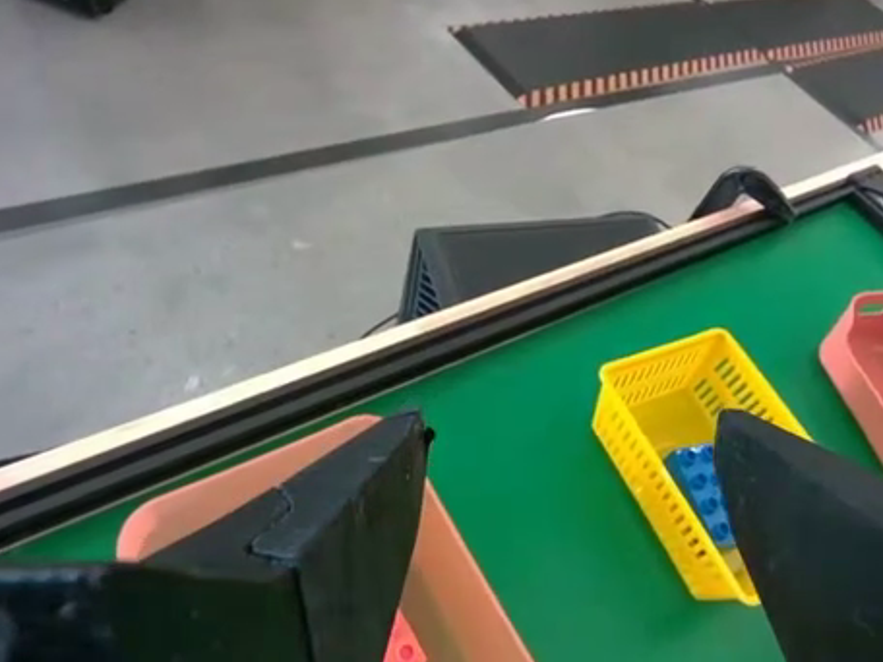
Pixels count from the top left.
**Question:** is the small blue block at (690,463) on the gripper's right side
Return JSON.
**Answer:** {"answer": true}

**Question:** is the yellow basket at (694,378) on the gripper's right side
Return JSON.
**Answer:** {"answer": true}

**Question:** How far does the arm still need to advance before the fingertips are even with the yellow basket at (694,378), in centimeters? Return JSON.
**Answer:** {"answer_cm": 32.7}

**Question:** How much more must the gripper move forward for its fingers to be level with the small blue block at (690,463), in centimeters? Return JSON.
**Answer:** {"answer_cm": 25.5}

